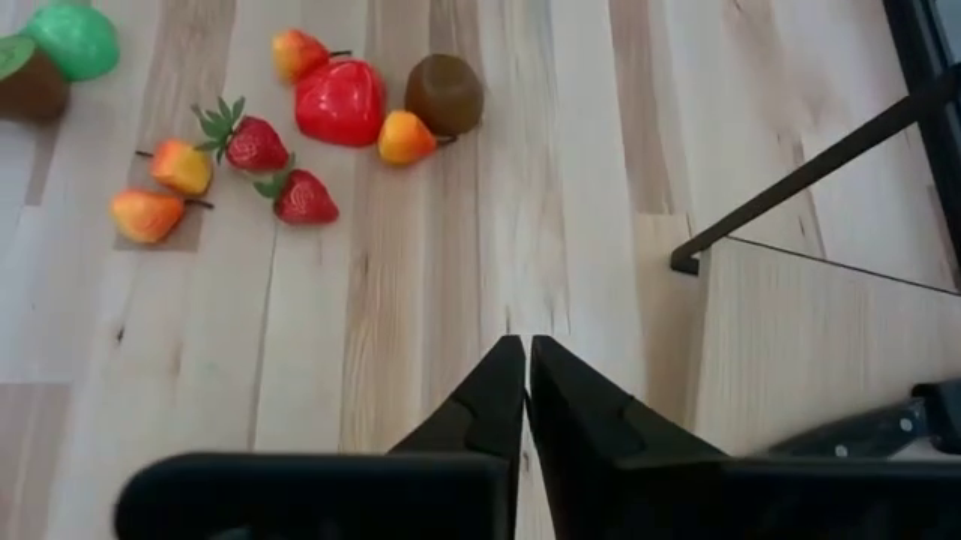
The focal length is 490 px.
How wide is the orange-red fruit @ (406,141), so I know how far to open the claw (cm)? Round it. about 3 cm
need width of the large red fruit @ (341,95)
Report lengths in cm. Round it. about 5 cm
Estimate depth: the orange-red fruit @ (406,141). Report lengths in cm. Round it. about 29 cm
